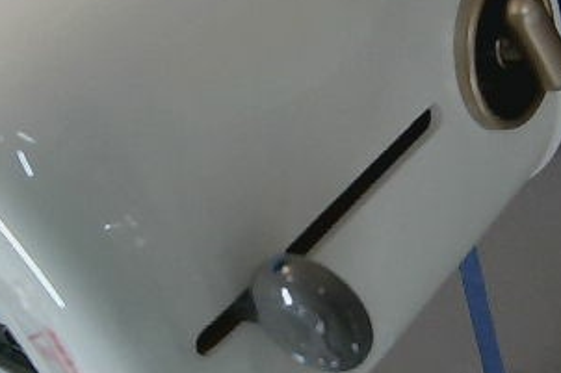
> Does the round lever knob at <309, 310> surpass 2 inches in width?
no
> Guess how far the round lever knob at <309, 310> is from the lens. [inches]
~5.5 inches
